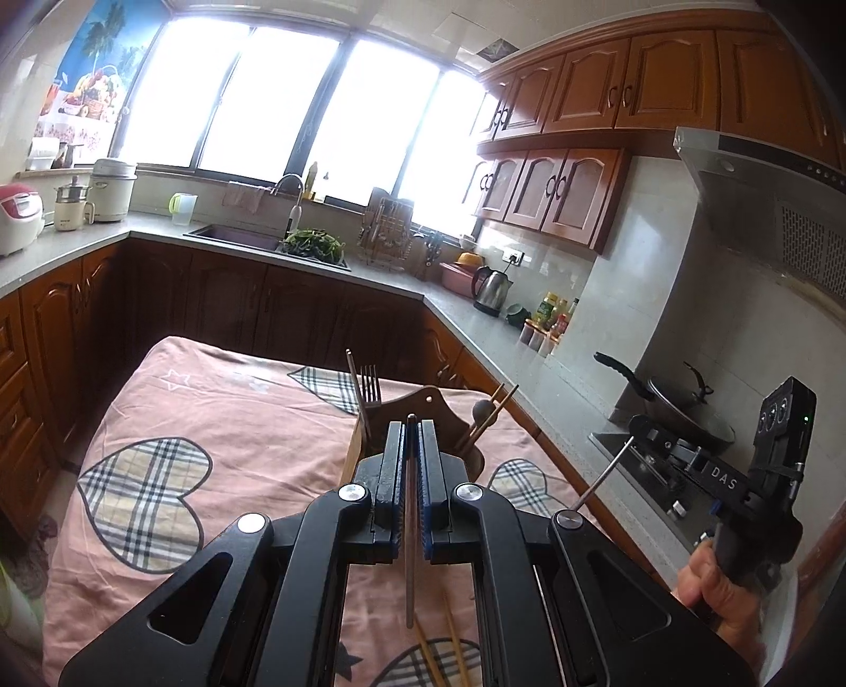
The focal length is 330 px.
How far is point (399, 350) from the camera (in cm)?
156.5
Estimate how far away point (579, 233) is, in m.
1.004
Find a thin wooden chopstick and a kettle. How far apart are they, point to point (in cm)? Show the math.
Thin wooden chopstick: at (450, 621), depth ≈ 25.9 cm
Kettle: at (489, 299), depth ≈ 160.9 cm
Gap across the image ≈ 65.2 cm
Depth gap = 160.9 − 25.9 = 135.0 cm
Straight-line distance = √(gap across the image² + depth gap²) = √(65.2² + 135.0²) = 149.9 cm
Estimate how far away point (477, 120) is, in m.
1.608
